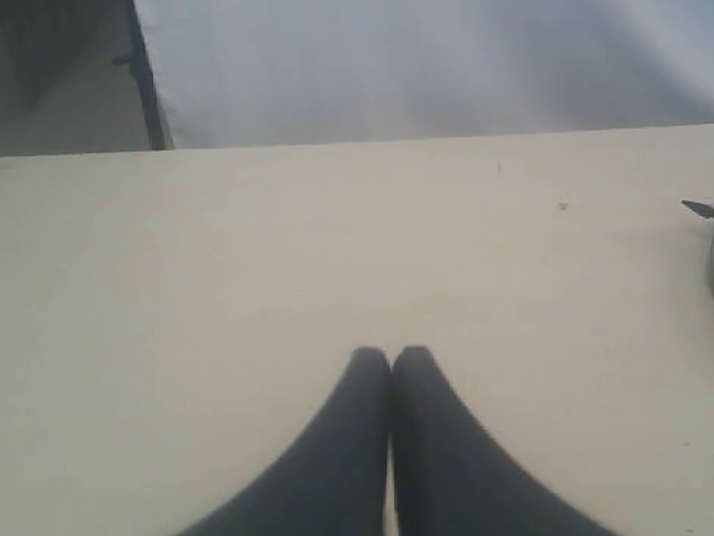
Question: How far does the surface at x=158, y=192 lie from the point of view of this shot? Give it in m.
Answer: 0.637 meters

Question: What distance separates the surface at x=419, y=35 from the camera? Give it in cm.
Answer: 104.3 centimeters

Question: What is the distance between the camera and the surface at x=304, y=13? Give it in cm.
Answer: 101.7 centimeters

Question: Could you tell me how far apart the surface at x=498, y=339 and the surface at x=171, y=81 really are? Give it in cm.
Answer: 79.5 centimeters

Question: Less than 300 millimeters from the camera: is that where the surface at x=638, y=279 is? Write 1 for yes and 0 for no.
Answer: 0

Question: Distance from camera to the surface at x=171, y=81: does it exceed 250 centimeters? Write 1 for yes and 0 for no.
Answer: 0

